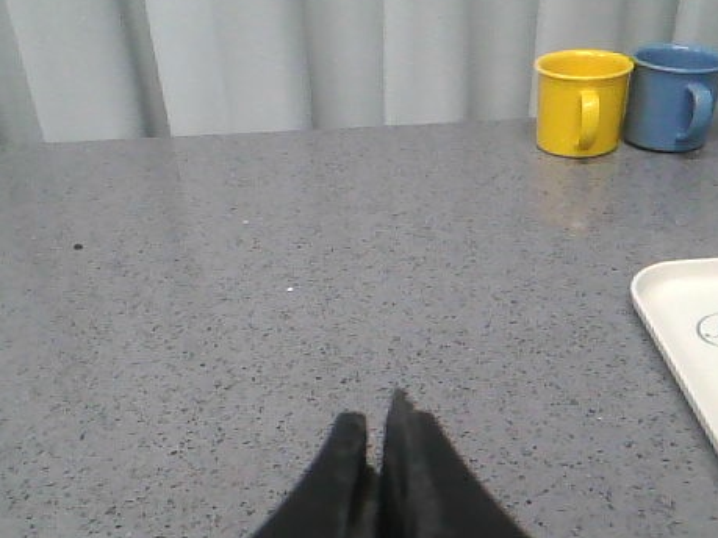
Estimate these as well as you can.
After a top-bottom mirror of this image, would the yellow mug sit in the left or right half? right
If the robot shifts sideways to the camera's left, does it go away from or toward the tray at column 709, row 312? away from
Were the yellow mug exchanged with an item placed at the very middle of the picture, in which direction, right or left, would the yellow mug be carried? left
